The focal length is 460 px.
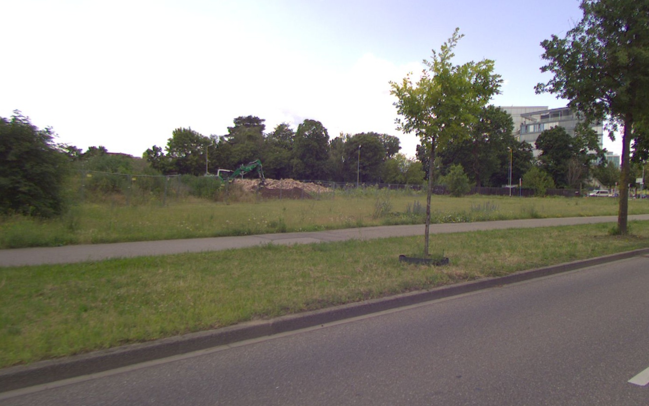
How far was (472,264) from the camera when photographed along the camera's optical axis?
8.55 metres

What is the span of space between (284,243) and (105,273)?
14.3 ft

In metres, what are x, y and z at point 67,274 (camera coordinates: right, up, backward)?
(-4.08, -1.09, -7.56)

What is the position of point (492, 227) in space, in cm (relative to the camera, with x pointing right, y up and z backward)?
(648, -92, -1752)

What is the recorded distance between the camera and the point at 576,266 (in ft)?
31.2

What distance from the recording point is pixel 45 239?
10.8 metres

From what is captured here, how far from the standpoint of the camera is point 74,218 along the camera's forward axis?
15618mm

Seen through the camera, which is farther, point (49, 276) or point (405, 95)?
point (405, 95)

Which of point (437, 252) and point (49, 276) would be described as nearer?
point (49, 276)

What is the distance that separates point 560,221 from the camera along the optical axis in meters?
21.9

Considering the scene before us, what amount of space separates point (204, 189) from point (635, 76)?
31730 millimetres

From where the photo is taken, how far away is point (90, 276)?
7.31 metres

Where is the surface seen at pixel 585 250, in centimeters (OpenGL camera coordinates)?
(641, -112, -1108)

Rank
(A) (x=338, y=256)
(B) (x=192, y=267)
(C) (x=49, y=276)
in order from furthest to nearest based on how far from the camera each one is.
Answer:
(A) (x=338, y=256)
(B) (x=192, y=267)
(C) (x=49, y=276)

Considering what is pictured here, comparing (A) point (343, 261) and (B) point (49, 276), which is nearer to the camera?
(B) point (49, 276)

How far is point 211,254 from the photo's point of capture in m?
9.68

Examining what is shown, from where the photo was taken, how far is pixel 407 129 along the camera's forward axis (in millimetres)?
8777

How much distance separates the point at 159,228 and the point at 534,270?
11.0 m

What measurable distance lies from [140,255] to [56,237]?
10.3 ft

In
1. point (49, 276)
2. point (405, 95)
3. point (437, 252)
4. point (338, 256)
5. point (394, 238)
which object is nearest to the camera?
point (49, 276)

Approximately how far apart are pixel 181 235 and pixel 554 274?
929cm

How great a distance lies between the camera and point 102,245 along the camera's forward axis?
1111 centimetres

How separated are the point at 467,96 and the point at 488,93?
0.95 m
